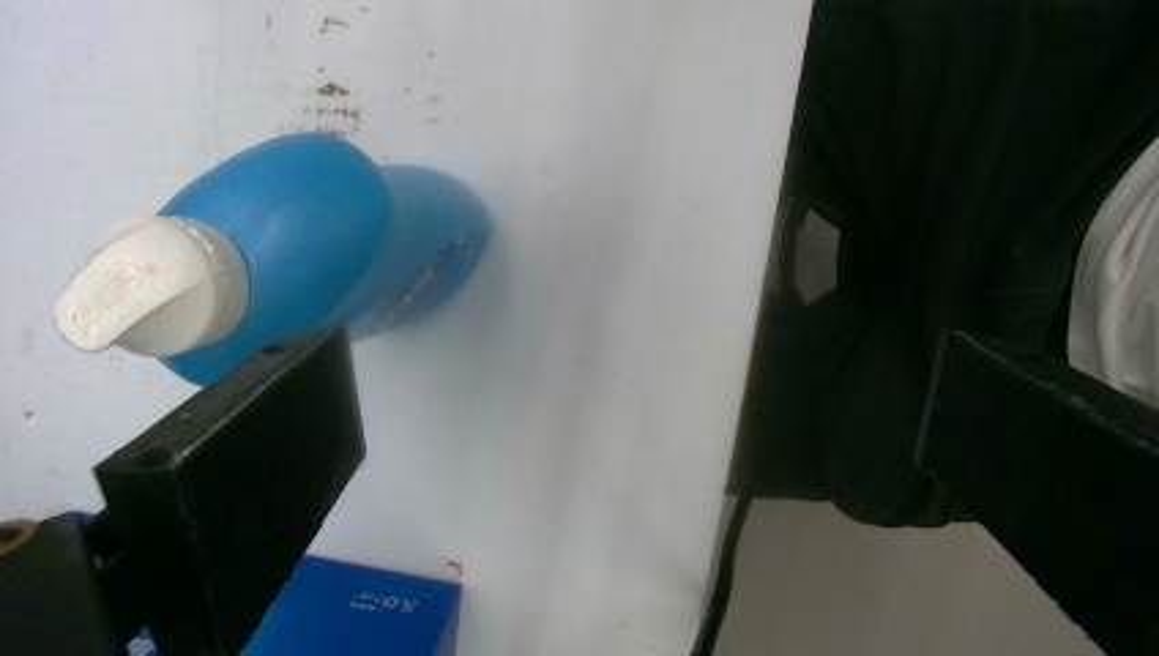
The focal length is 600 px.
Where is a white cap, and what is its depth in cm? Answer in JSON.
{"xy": [154, 299], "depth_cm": 13.3}
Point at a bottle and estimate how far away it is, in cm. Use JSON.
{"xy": [307, 239], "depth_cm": 16.0}
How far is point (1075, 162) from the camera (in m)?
0.354
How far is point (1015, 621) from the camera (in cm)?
102.5
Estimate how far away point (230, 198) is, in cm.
15.5
